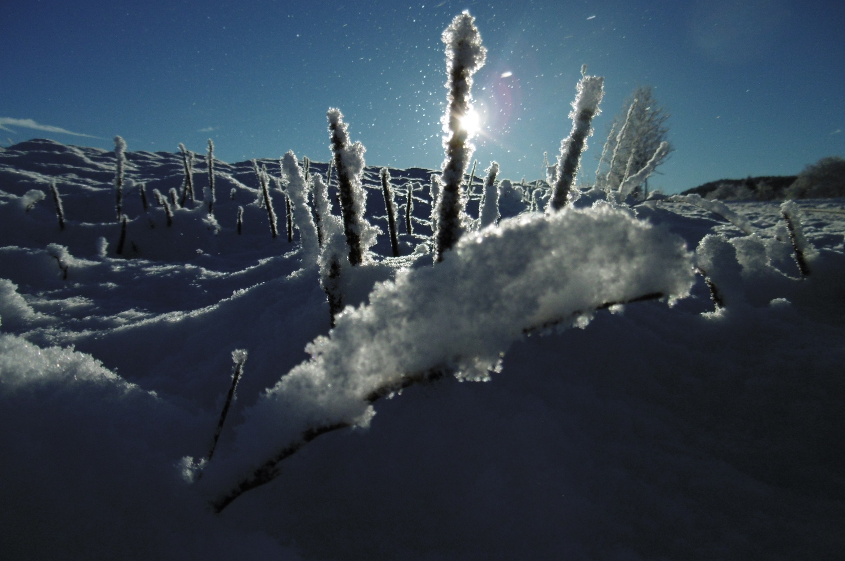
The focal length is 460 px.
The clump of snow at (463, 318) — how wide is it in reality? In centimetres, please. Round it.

~4 cm

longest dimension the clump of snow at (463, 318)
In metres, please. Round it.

~0.17 m

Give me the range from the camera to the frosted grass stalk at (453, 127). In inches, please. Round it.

~10 in

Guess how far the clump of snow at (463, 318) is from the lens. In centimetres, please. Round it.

~15 cm

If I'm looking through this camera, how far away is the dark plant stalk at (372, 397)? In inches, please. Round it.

~6 in

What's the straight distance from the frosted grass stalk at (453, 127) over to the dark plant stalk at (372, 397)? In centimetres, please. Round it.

~16 cm

